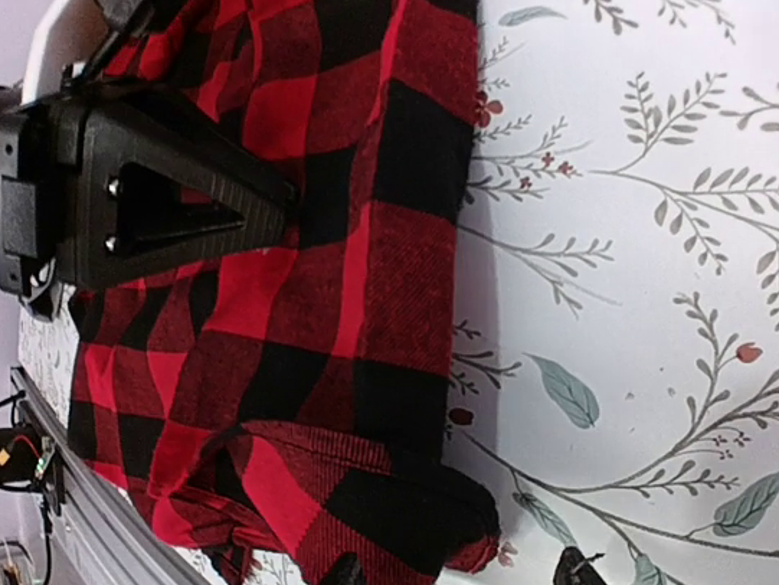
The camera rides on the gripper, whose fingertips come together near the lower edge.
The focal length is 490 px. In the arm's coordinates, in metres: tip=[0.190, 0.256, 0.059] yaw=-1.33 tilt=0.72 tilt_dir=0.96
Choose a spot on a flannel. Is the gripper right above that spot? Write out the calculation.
Flannel: pixel (258, 391)
Going straight down, the gripper lands at: (542, 508)
Gap right in the image ≈ -0.094 m
Gap up in the image ≈ 0.034 m
Image right, in the arm's axes = (cos(yaw), sin(yaw)) = (cos(-1.33), sin(-1.33)) = (0.238, -0.971)
Image up, in the arm's axes = (-sin(yaw), cos(yaw)) = (0.971, 0.238)
Move = gap right * image right + gap up * image up = -0.094 * (0.238, -0.971) + 0.034 * (0.971, 0.238) = (0.011, 0.099) m
Goal = tip + move = (0.190, 0.256) + (0.011, 0.099) = (0.201, 0.355) m
Distance to move = sqrt(0.011^2 + 0.099^2) = 0.100 m
Lined up (within 0.02 m)? 0.100 >= 0.02, so no
